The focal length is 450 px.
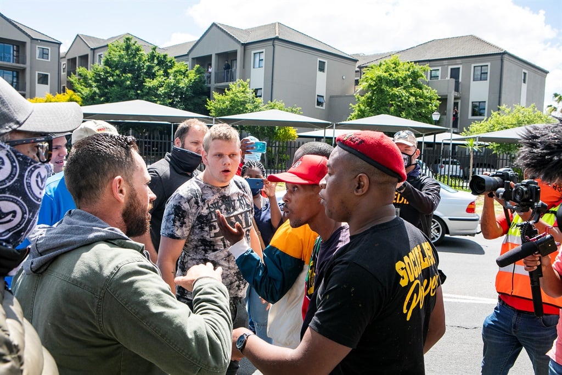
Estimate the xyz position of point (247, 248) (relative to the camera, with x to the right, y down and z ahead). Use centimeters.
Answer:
(-20, 36, 263)

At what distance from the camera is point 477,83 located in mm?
42281

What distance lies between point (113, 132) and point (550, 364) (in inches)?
133

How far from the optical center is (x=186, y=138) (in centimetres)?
424

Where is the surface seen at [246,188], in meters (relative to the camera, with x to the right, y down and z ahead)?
(-0.28, 0.01, 3.70)

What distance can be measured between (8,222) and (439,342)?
15.3 feet

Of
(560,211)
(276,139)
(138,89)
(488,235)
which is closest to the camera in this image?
(560,211)

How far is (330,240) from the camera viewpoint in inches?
89.3

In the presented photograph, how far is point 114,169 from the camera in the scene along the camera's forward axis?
1.76 metres

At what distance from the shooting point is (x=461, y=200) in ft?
33.3

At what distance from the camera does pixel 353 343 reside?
1.59 meters

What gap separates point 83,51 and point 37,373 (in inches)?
2485

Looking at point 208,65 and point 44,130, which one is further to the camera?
point 208,65

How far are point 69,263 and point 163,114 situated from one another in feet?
39.0

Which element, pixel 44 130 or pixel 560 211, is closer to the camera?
pixel 44 130

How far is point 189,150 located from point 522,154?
2768 millimetres

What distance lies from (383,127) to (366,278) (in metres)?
13.4

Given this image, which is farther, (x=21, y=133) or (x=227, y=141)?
(x=227, y=141)

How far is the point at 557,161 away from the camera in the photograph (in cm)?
234

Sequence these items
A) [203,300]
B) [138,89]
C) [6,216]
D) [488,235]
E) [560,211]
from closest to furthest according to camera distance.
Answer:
1. [6,216]
2. [203,300]
3. [560,211]
4. [488,235]
5. [138,89]

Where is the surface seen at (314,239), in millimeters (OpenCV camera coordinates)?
(202, 309, 2666)

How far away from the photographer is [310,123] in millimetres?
14766

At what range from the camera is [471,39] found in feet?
146
